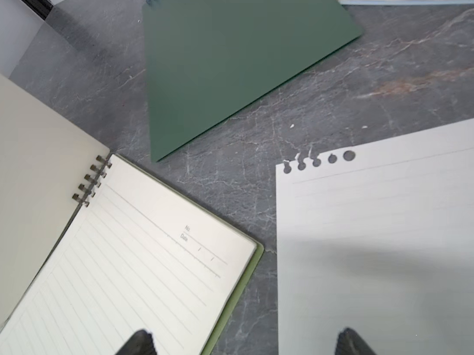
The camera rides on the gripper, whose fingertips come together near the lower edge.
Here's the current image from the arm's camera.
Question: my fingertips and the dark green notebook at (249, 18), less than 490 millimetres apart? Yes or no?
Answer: yes

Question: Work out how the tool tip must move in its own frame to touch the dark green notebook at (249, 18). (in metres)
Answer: right by 0.001 metres; up by 0.092 metres; forward by 0.246 metres

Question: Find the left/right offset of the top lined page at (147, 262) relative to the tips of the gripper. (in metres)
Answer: left by 0.070 metres

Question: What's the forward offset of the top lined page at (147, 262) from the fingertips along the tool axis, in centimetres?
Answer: 9.6 centimetres

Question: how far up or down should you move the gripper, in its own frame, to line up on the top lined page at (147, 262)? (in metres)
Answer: down by 0.054 metres

